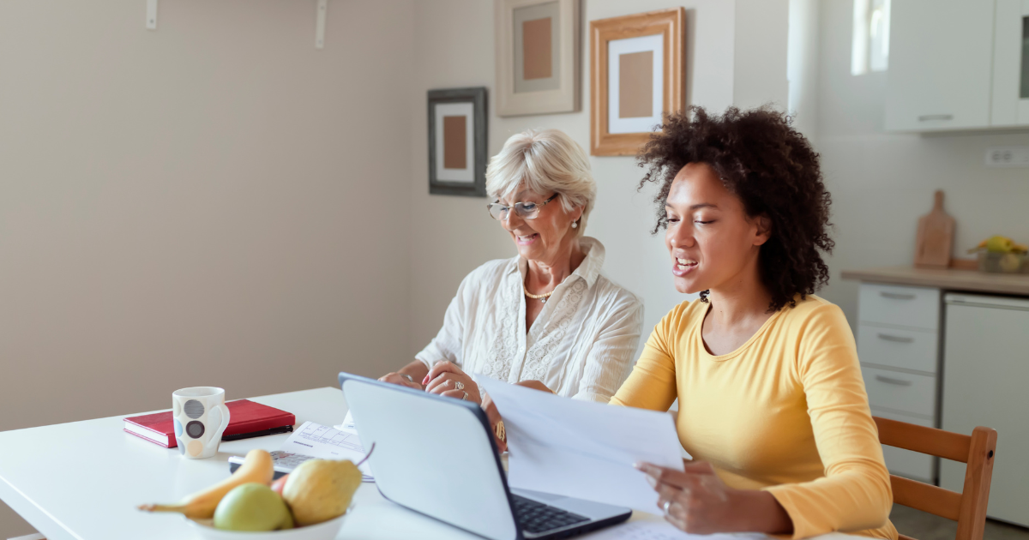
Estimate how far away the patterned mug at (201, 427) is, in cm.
135.4
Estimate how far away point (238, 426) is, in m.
1.51
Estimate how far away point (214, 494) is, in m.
0.88
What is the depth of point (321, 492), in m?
0.88
